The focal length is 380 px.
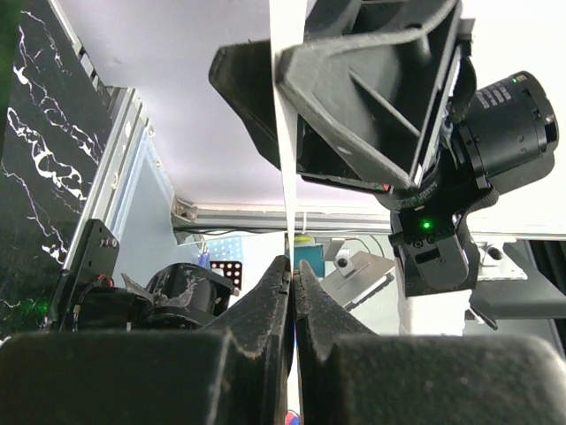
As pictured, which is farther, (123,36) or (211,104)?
(211,104)

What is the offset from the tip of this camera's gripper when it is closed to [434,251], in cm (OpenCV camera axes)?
(10.5, 0.9, 11.9)

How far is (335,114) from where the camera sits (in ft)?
0.419

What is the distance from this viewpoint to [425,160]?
0.582 feet

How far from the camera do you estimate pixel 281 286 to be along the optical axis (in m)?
0.109

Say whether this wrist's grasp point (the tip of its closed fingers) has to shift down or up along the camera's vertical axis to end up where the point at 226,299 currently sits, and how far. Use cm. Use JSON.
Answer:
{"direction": "down", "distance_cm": 7.3}

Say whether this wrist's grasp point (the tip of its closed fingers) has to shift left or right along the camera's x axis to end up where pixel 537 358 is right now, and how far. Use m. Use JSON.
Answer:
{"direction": "right", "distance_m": 0.018}

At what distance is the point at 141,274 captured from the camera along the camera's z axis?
56.3 centimetres

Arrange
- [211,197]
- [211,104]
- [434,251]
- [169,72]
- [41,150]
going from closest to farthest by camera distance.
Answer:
1. [434,251]
2. [41,150]
3. [169,72]
4. [211,104]
5. [211,197]

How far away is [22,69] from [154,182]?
30.7cm

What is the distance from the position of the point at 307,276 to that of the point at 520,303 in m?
0.704

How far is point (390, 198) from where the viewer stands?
25.9 centimetres

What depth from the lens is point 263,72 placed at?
0.137 m

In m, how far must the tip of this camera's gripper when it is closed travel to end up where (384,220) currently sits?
0.615

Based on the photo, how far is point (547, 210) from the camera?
2.337 ft

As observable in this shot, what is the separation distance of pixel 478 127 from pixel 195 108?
1.300ft

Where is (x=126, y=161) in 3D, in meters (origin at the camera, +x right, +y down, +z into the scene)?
(-0.203, -0.066, 0.505)

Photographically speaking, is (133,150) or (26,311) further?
(133,150)

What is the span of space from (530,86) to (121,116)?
0.443 m

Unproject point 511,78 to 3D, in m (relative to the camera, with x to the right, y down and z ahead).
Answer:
(0.146, -0.086, 0.237)

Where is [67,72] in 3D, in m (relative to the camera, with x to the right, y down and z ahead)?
(-0.206, -0.134, 0.372)

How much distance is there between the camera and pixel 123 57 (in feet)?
1.514

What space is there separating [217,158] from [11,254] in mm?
365

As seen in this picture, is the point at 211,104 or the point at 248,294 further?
the point at 211,104

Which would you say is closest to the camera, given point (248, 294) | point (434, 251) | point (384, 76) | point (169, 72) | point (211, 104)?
point (248, 294)

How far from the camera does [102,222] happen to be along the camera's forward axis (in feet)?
1.409

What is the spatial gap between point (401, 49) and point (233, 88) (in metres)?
0.079
